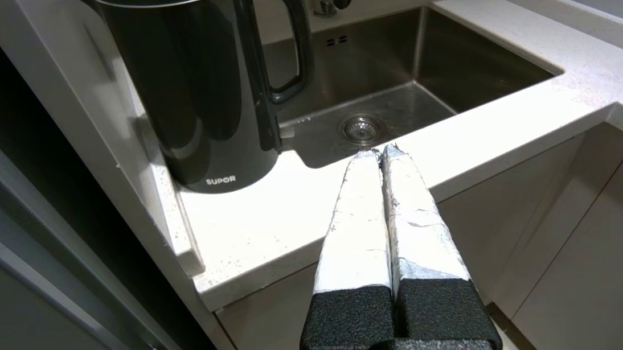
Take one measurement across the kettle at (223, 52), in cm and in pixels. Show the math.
True span ≈ 18.8 cm
Endpoints: (140, 96), (305, 10)
Apparent span = √((305 - 140)² + (96 - 10)²) = 186 px
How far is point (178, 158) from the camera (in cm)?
41.7
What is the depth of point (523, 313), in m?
1.05
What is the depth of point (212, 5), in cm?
31.6
